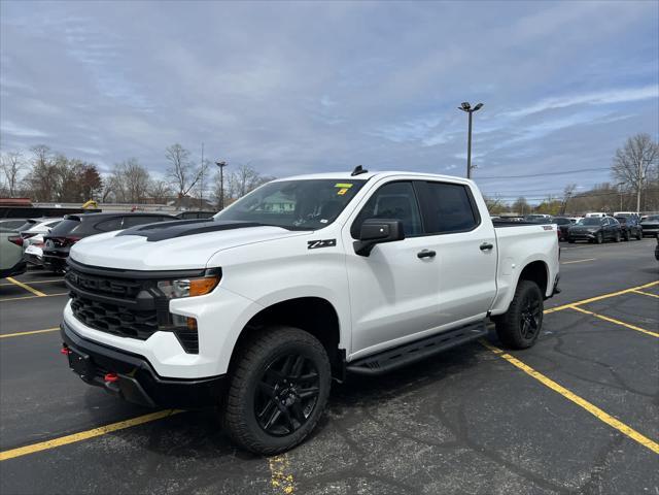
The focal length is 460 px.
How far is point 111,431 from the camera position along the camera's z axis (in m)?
3.48

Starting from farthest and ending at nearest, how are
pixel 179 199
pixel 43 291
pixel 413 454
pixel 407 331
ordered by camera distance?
1. pixel 179 199
2. pixel 43 291
3. pixel 407 331
4. pixel 413 454

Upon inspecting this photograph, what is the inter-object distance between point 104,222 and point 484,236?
9428mm

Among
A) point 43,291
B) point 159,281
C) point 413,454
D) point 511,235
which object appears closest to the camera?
point 159,281

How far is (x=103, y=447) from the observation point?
3258mm

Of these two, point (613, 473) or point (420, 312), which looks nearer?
point (613, 473)

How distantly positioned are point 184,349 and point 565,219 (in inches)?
1363

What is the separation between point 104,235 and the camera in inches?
143

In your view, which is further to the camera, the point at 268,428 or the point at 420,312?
the point at 420,312

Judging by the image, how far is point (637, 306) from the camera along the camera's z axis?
325 inches

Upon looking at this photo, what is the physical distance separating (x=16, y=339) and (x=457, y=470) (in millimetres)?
5838

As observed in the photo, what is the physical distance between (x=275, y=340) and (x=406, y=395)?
174 centimetres

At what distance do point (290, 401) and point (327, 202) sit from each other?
1551 mm

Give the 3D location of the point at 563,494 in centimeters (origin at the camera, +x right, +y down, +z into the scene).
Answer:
(138, 145, 273)

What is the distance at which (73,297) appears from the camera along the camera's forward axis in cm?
336

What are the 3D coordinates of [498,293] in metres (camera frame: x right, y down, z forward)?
(1.79, 0.49, 4.92)

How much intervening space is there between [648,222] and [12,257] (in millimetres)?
41837

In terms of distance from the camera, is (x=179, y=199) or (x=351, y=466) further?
(x=179, y=199)

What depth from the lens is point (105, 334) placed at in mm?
2934

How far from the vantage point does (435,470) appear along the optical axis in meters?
2.97

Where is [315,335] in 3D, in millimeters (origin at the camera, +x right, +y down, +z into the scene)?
(-104, 661, 3486)

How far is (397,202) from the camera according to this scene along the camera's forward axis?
403cm

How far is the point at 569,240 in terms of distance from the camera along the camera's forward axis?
2831cm
